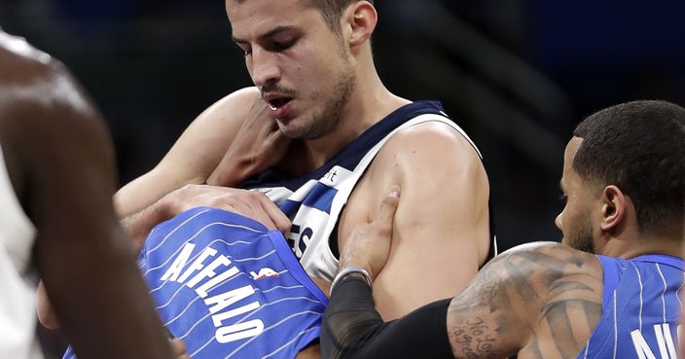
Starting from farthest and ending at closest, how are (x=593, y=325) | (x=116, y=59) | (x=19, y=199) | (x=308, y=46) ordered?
(x=116, y=59) > (x=308, y=46) > (x=593, y=325) > (x=19, y=199)

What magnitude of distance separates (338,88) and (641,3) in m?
10.6

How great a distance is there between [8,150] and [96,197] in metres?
0.17

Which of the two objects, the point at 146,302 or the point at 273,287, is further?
the point at 273,287

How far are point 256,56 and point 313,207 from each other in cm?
42

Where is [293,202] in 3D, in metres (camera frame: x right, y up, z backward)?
(-0.13, -0.06, -5.85)

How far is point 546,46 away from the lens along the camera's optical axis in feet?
53.1

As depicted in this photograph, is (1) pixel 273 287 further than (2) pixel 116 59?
No

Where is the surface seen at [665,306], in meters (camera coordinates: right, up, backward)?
(0.69, -0.27, -4.63)

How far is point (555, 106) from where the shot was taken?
1503 centimetres

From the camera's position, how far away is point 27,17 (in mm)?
14211

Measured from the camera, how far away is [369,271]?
5.17 meters

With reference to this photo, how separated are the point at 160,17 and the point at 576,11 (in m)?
3.07

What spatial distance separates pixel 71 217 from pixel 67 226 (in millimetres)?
14

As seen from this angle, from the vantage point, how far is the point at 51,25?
46.8 ft

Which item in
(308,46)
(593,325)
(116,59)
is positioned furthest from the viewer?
(116,59)

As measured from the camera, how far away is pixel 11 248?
2.63 metres

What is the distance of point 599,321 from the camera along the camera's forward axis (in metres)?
4.52

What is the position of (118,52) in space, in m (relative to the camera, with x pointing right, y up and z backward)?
(-1.50, 0.85, -14.62)

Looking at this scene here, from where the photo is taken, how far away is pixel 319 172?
5922mm

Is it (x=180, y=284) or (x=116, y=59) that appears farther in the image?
(x=116, y=59)

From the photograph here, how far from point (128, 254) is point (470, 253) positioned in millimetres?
2463

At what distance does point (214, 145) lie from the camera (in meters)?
6.54
